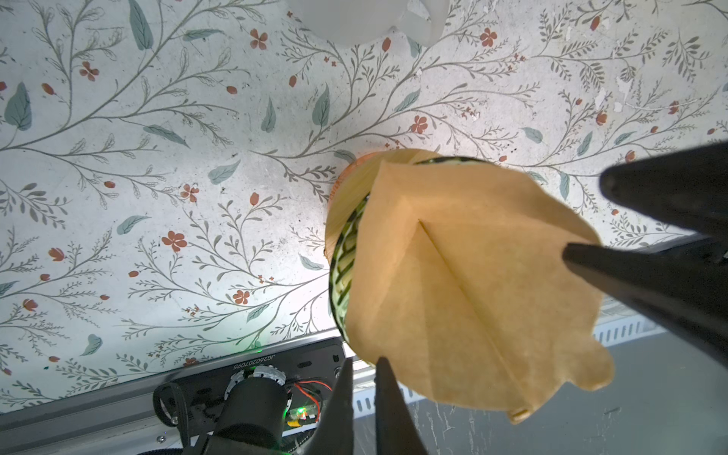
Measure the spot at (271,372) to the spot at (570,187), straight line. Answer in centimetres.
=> Approx. 37.1 cm
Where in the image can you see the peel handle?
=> No peel handle visible
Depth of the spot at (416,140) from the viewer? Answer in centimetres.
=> Approx. 23.9 cm
